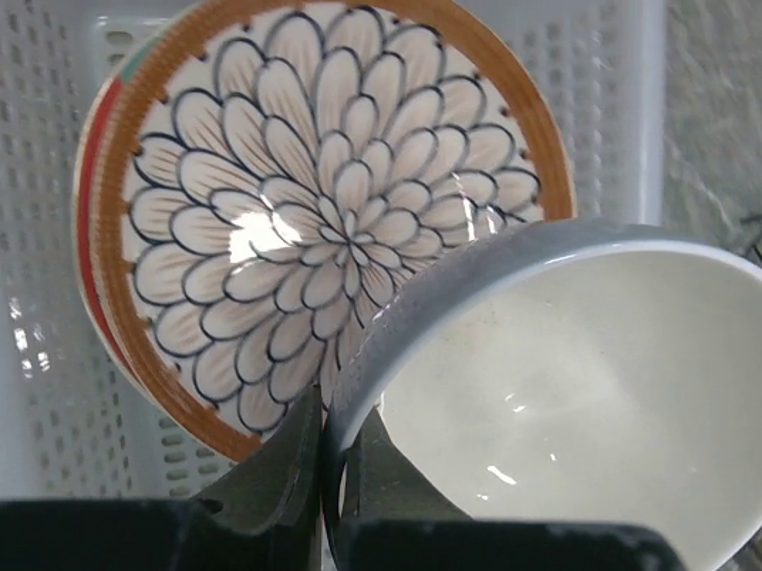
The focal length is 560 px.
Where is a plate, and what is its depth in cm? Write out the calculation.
Pixel: (300, 155)
Opposite edges: (105, 317), (489, 32)
Apparent size = √((489 - 105)² + (317 - 32)²) = 478 px
Physical size ≈ 19.0 cm
Depth = focal length × physical size / apparent size = 560 × 19.0 / 478 = 22.3 cm
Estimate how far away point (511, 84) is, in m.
0.240
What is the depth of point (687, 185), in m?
0.390
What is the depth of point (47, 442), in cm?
18.9
